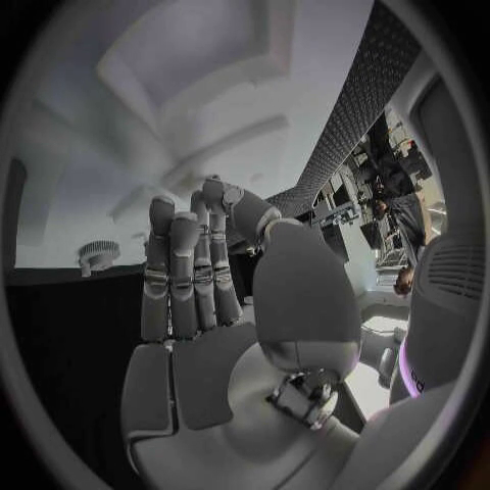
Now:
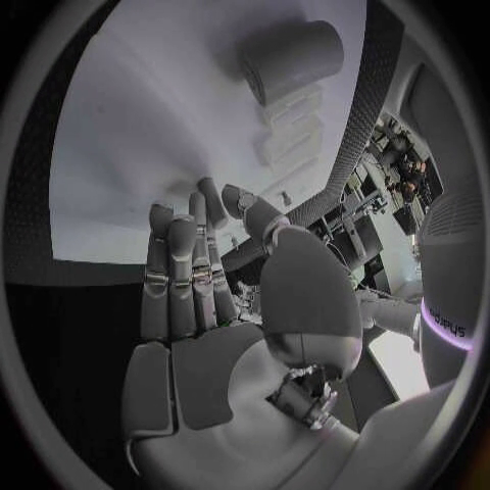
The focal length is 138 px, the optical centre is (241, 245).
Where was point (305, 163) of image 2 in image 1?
[260, 126]
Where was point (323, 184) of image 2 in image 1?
[293, 179]
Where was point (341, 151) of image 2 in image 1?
[328, 133]
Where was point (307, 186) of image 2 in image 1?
[267, 176]
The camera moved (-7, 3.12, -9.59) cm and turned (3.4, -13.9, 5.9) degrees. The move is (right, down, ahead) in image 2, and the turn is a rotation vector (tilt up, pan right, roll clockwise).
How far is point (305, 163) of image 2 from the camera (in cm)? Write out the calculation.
In image 1: (260, 126)
Lens distortion: too large to triangulate
Depth ~ 18.3 cm
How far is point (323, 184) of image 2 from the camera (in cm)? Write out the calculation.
In image 1: (293, 179)
Lens distortion: too large to triangulate
Depth ~ 28.5 cm
